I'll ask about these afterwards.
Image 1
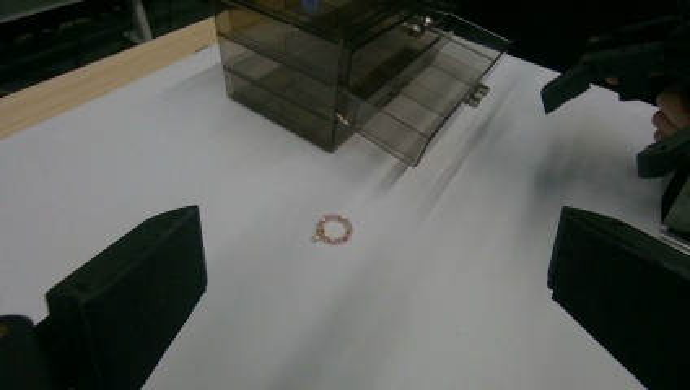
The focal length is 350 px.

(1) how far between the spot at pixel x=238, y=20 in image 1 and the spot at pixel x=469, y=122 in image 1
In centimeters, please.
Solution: 24.7
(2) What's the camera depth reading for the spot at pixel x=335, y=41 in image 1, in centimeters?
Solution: 24.9
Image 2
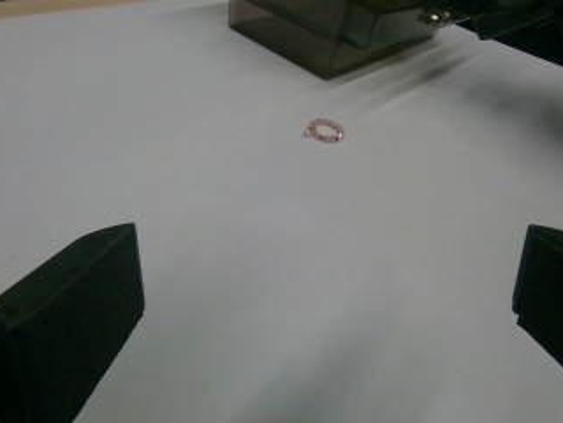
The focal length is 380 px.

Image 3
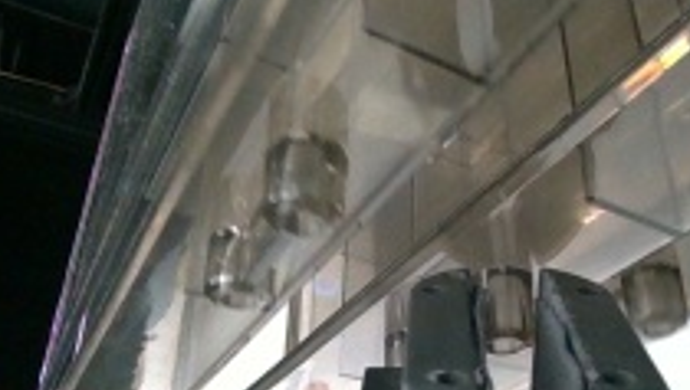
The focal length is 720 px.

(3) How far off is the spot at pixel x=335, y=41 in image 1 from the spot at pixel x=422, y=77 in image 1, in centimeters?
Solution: 20.5
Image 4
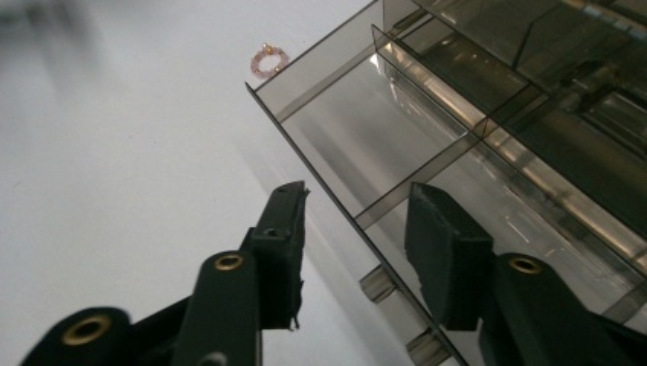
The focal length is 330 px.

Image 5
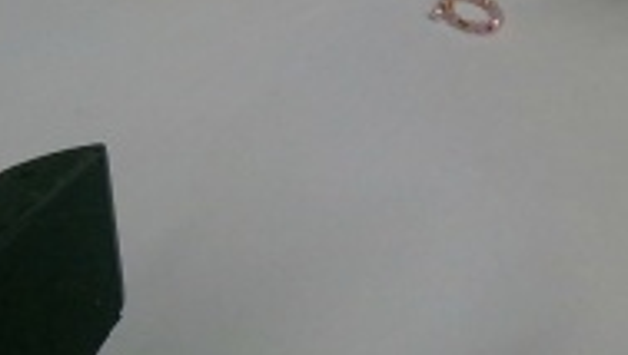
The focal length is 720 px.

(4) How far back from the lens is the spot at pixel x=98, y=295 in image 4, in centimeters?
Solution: 18.6
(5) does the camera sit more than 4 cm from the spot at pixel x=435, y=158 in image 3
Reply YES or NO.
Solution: YES
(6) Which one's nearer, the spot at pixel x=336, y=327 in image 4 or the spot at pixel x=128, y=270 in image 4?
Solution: spot at pixel x=336, y=327 in image 4
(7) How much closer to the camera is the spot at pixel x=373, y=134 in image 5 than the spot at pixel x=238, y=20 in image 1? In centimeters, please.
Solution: 5.6
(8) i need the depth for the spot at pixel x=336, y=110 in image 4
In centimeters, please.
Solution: 20.5
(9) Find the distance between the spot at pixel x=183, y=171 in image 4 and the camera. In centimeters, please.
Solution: 21.1
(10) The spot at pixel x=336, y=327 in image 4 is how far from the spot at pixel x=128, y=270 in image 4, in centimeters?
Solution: 12.4
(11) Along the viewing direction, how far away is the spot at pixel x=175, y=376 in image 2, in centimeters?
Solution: 15.0
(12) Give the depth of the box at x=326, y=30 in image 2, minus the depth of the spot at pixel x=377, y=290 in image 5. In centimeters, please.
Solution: 12.6
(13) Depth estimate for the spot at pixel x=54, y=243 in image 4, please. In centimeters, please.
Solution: 20.9
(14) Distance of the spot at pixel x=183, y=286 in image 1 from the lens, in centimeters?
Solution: 7.7
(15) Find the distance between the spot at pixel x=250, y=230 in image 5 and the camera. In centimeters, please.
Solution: 20.1
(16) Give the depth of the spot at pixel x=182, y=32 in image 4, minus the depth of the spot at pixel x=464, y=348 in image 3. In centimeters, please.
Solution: 19.9
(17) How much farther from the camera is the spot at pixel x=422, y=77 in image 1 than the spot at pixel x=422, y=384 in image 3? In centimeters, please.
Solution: 35.4
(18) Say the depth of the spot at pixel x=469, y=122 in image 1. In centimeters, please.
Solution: 37.7
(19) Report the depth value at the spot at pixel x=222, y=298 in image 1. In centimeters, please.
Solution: 22.9
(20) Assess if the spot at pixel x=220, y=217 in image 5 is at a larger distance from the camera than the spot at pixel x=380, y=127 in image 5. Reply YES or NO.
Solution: NO
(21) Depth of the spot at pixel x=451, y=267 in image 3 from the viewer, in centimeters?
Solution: 9.6
